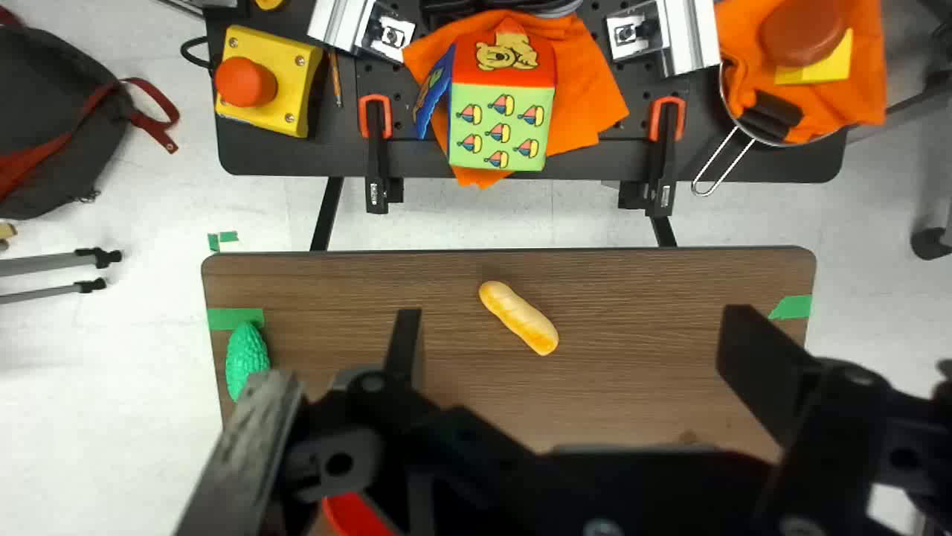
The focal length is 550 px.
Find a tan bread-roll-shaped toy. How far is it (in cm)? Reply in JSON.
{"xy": [518, 318], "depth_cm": 53.9}
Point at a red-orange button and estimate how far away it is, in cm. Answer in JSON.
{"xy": [246, 82], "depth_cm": 44.1}
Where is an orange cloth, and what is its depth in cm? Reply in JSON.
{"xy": [587, 119], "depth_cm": 49.9}
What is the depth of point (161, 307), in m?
1.338
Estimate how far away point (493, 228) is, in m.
1.218
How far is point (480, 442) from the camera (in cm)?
9.0
